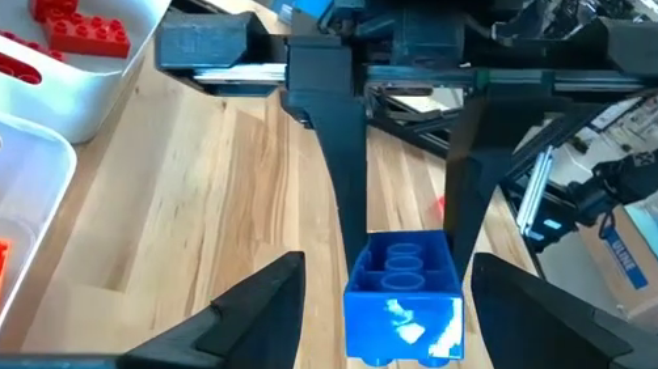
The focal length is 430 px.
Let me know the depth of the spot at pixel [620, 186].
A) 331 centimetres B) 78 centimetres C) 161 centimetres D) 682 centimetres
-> B)
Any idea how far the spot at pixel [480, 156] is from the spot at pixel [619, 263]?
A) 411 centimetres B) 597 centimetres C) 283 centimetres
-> C)
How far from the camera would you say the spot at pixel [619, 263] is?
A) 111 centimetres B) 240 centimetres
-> B)
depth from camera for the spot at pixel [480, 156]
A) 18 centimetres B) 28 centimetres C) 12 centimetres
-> A)
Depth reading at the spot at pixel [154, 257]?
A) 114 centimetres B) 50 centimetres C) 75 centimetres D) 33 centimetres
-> D)
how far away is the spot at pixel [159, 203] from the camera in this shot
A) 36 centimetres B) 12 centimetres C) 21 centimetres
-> A)
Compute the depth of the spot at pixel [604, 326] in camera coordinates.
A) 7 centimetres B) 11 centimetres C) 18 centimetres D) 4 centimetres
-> A)
